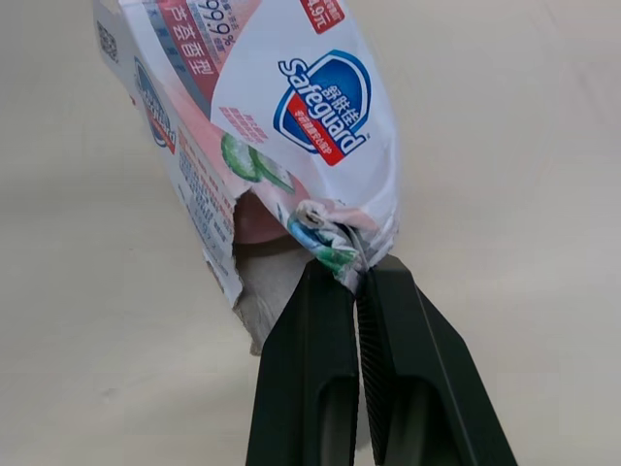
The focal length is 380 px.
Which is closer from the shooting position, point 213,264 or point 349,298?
point 349,298

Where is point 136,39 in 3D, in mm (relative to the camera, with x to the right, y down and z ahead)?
(-45, -50, 96)

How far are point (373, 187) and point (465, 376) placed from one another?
0.05 m

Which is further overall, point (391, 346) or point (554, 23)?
point (554, 23)

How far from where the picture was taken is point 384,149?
0.325ft

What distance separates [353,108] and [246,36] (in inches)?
1.39

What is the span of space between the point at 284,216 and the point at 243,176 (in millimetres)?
15

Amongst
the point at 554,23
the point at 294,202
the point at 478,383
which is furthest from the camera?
the point at 554,23

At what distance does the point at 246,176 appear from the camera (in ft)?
0.29

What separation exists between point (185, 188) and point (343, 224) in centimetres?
4.7

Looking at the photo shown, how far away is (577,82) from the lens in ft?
0.61

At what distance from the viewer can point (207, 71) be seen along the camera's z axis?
0.10m

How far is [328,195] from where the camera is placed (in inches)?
3.50

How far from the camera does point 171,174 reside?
0.11 meters

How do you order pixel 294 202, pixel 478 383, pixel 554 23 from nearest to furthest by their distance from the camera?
pixel 478 383 → pixel 294 202 → pixel 554 23

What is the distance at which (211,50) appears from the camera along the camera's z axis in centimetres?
10.0

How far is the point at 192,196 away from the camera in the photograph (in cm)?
10.0

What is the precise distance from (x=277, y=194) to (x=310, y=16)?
5.6cm

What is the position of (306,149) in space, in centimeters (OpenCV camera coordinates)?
(-0.2, -2.2, 9.8)

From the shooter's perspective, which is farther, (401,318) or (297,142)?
(297,142)

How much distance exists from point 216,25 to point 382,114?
0.168 feet

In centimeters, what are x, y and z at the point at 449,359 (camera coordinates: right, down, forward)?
(2.3, 2.1, 6.3)

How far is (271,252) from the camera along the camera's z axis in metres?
0.10
